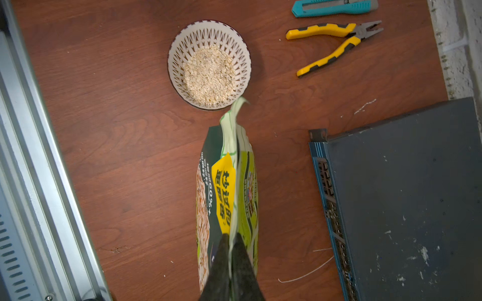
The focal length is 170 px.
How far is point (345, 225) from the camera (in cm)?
27.5
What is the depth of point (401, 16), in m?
0.334
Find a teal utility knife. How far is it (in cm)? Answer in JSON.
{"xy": [312, 11], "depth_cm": 30.0}
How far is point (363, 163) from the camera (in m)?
0.278
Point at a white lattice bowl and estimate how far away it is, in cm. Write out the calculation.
Location: (204, 32)
Endpoints: (170, 79), (248, 50)
Span in the image = sqrt((248 - 170)**2 + (79 - 50)**2) = 83 px
True span ~ 12.2 cm
Distance from the camera = focal length * true span / span in the image = 170 * 12.2 / 83 = 25.0 cm
